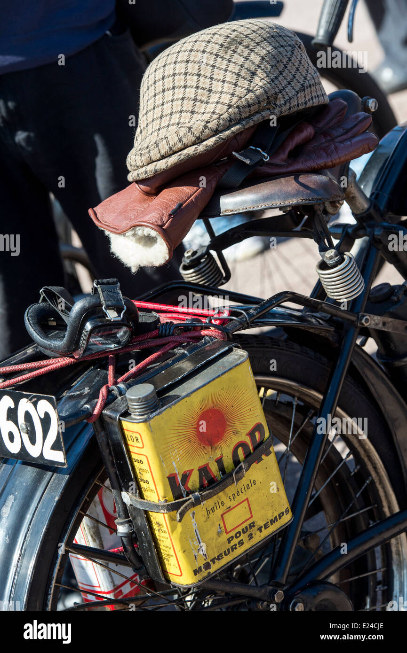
the black frame tube near (321, 439) z distance from camera:
127 cm
the oil can near (200, 462) vs the brown leather glove near (189, 190) bigger:
the brown leather glove
required jaw opening for the saddle spring near (341, 277):
5 cm
range the oil can near (200, 462) to the metal strap around can near (202, 494):
3 cm
